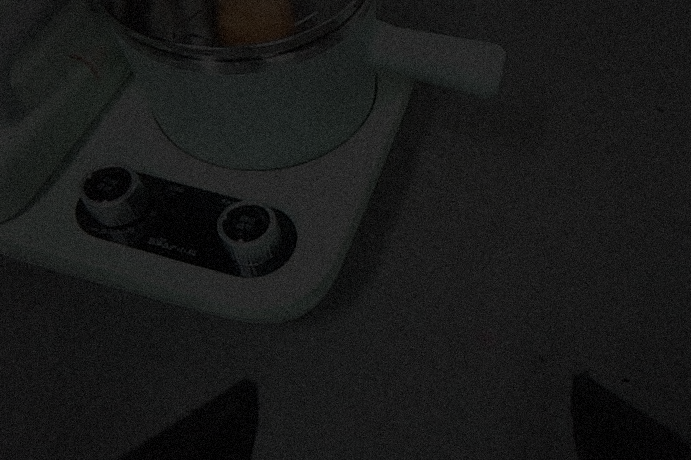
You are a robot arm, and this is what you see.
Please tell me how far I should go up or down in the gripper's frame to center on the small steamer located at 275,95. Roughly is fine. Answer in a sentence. In the gripper's own frame, the small steamer located at 275,95's up/down displacement from the approach line is 3 cm up.
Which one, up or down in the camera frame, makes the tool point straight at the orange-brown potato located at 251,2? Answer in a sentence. From the wrist cam's viewpoint, getting the tool on the orange-brown potato located at 251,2 means going up.
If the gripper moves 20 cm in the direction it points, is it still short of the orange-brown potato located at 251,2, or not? Yes
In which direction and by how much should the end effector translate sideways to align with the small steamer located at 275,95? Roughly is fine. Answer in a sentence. Compared with the fingertips, the small steamer located at 275,95 sits off to the side by 8 cm to the left.
